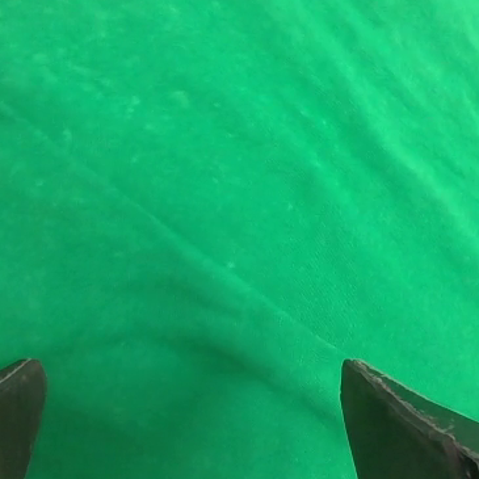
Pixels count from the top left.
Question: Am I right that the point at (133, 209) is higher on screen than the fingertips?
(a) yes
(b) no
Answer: a

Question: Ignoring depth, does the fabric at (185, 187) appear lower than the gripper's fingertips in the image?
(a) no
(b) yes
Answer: a

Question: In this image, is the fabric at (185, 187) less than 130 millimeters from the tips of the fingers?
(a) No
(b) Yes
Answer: b

